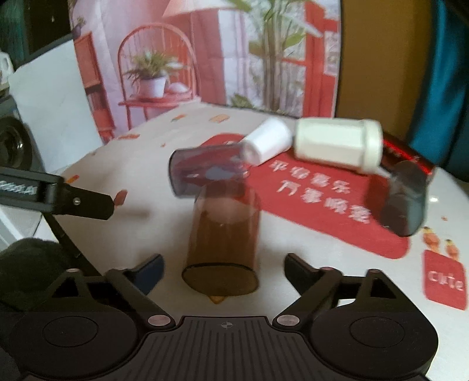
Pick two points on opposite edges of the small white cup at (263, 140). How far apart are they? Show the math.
Physical size ≈ 5.3 cm
Opposite edges: (256, 128), (274, 156)
Apparent size = √((274 - 256)² + (156 - 128)²) = 33 px
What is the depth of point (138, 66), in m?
0.747
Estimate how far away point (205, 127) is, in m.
0.475
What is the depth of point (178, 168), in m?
0.264
